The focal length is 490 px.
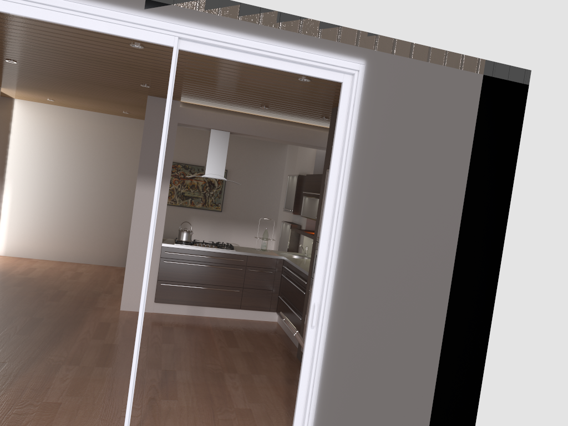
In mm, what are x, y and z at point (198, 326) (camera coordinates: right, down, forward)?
(-1037, 1372, 5951)

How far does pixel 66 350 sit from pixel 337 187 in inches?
123

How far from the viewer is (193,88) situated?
17.0 feet

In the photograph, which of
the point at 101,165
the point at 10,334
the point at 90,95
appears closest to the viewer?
the point at 10,334

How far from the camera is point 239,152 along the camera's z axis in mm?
9330

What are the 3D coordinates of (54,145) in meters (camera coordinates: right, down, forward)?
(-4.00, -1.18, 8.56)

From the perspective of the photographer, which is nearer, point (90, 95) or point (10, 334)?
point (10, 334)

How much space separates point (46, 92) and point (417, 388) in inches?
252

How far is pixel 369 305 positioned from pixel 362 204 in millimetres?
664

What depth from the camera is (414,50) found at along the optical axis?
3.15 metres

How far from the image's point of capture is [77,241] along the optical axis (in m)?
8.76

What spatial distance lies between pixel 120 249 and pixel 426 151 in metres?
7.01

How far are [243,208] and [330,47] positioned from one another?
21.5ft

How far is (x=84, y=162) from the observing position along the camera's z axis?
8.70m

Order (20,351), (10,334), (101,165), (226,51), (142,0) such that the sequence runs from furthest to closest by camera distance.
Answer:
(101,165) → (10,334) → (20,351) → (226,51) → (142,0)

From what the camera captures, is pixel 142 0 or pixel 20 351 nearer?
pixel 142 0

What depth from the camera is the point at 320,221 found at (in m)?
5.16

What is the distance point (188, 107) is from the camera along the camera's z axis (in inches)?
245

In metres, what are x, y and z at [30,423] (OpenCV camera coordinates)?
(-1.67, 1.39, 3.24)

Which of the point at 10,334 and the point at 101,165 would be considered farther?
the point at 101,165

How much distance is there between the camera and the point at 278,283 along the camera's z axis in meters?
6.55

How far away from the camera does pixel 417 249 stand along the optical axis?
3.25 meters

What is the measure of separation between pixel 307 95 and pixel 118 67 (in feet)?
5.94
